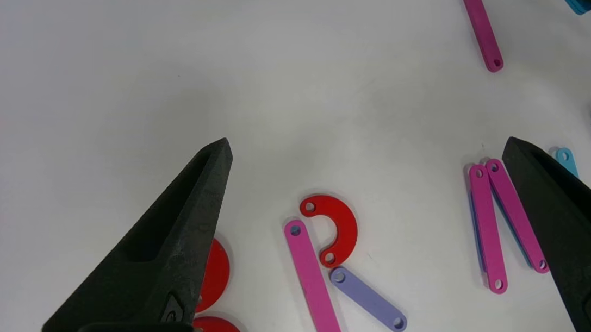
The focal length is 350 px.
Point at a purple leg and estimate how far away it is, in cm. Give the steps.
Position in the image: (369, 299)
Endpoints: (332, 270), (405, 328)
Size in the image = √((405 - 332)² + (328 - 270)²) = 93 px
True size ≈ 8.9 cm
Distance from the camera = focal length × true size / size in the image = 350 × 8.9 / 93 = 33.5 cm
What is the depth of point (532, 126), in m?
0.399
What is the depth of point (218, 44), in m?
0.346
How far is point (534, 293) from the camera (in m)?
0.364
